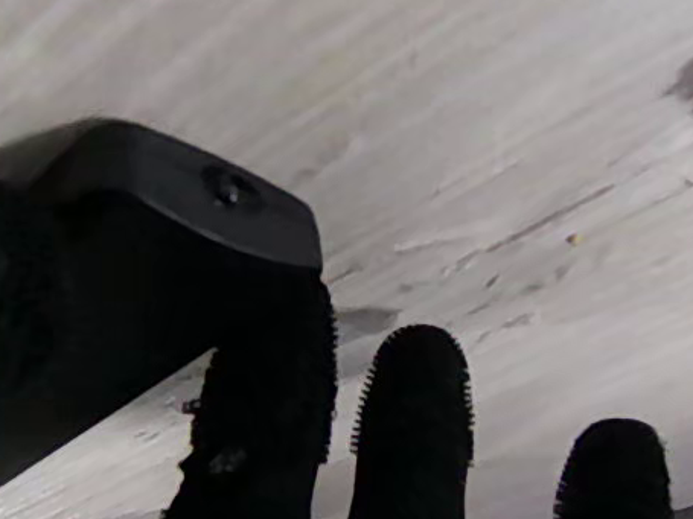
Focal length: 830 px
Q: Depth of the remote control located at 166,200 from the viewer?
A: 3.8 in
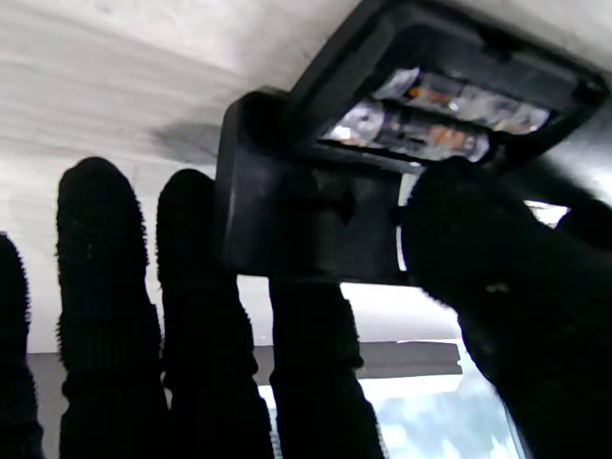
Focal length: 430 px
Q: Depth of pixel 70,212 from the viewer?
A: 2.7 in
